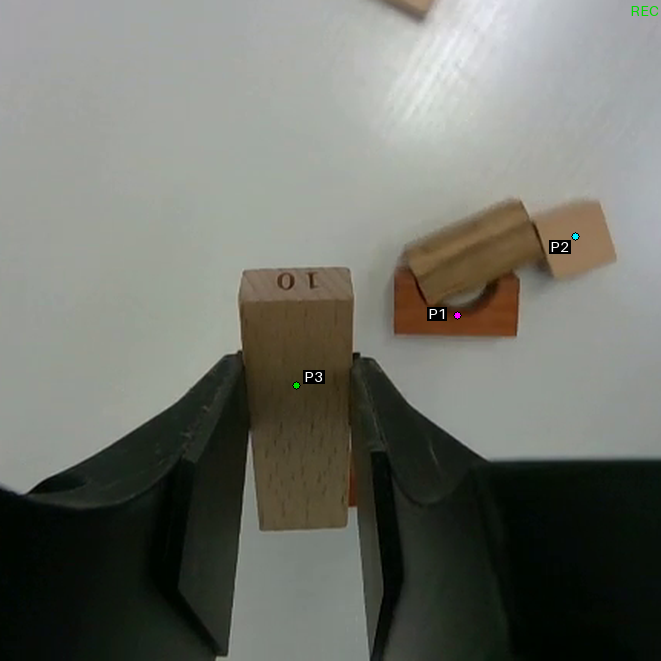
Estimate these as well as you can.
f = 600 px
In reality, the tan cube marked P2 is 3.0 cm wide.
